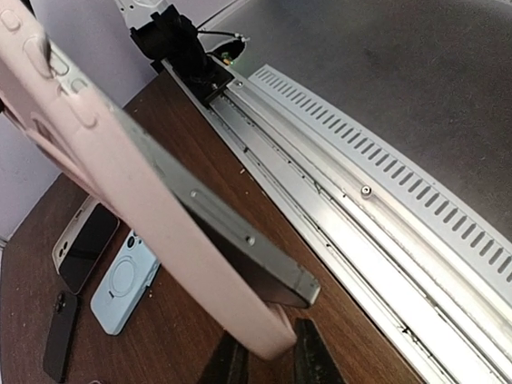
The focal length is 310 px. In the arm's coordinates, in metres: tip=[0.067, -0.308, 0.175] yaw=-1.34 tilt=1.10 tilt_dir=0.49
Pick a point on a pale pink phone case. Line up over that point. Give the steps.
Pale pink phone case: at (123, 175)
Going straight down, the gripper lands at: (362, 345)
Gap right in the image ≈ -0.001 m
Gap up in the image ≈ 0.023 m
Image right, in the arm's axes = (cos(yaw), sin(yaw)) = (cos(-1.34), sin(-1.34)) = (0.229, -0.973)
Image up, in the arm's axes = (-sin(yaw), cos(yaw)) = (0.973, 0.229)
Move = gap right · image right + gap up · image up = -0.001 · (0.229, -0.973) + 0.023 · (0.973, 0.229) = (0.022, 0.006) m
New position = tip + move = (0.067, -0.308) + (0.022, 0.006) = (0.089, -0.302) m
Distance to move = √(0.022² + 0.006²) = 0.023 m
Already lined up (within 0.02 m)? 0.023 ≥ 0.02, so no
